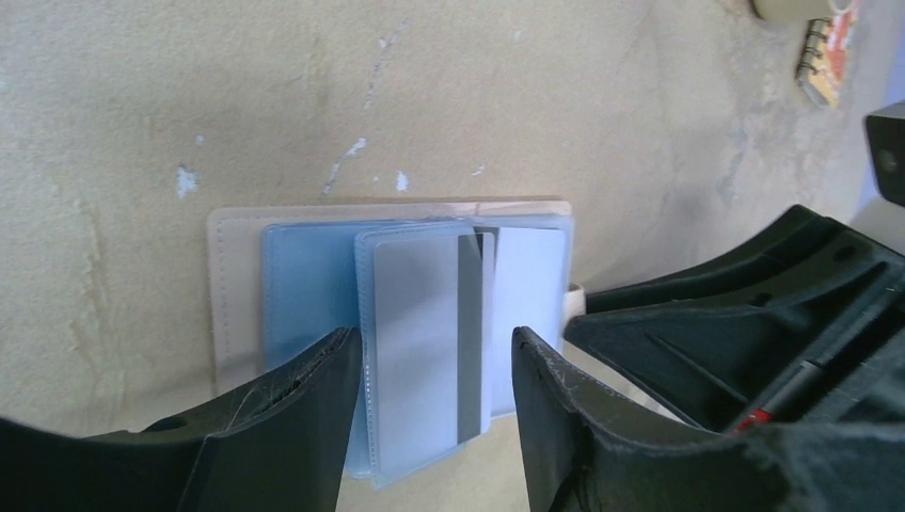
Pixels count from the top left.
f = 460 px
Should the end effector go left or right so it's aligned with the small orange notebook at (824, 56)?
Right, as far as I can tell.

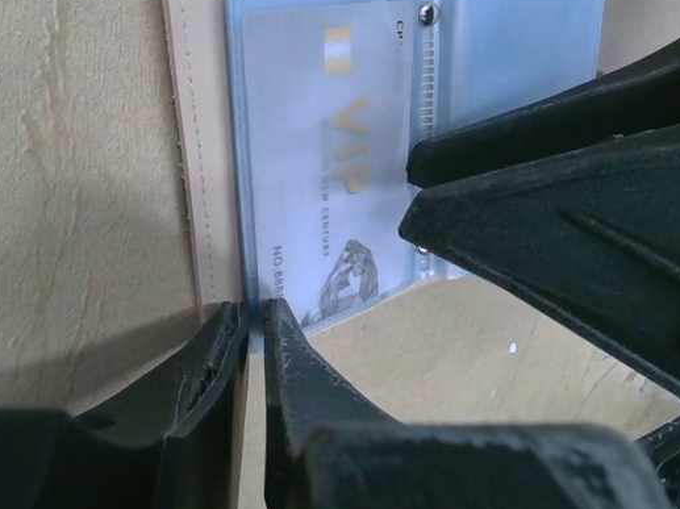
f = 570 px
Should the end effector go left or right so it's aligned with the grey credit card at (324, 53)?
Right, as far as I can tell.

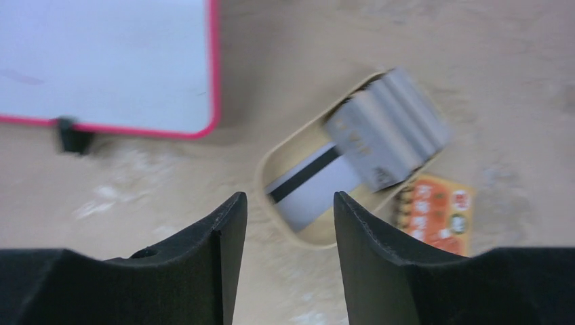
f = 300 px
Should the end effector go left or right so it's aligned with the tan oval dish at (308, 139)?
Right, as far as I can tell.

